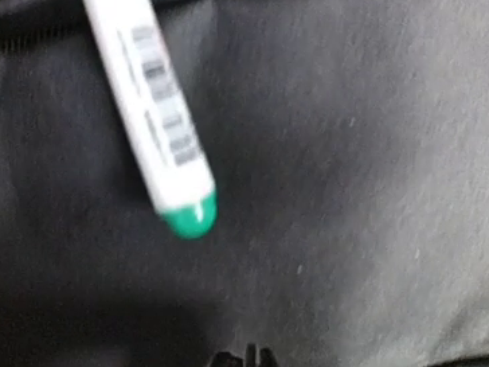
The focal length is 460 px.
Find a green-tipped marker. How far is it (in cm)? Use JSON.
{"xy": [125, 28], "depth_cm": 7.5}
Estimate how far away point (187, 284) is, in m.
0.091
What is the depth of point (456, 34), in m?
0.091
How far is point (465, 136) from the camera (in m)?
0.095
